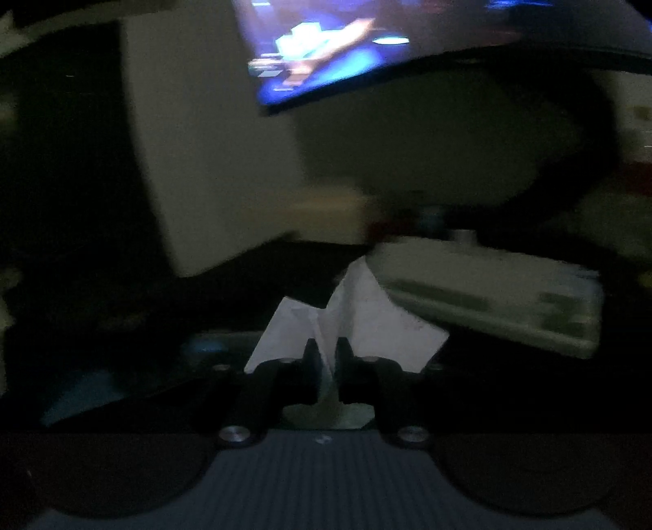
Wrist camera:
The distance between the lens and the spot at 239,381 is nine centimetres.
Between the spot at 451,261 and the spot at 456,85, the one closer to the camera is the spot at 451,261.
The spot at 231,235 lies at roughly one hundred nine centimetres from the camera.
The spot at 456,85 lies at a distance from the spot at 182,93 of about ninety-five centimetres.
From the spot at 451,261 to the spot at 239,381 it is thirty-two centimetres.
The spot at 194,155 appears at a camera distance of ninety-eight centimetres.
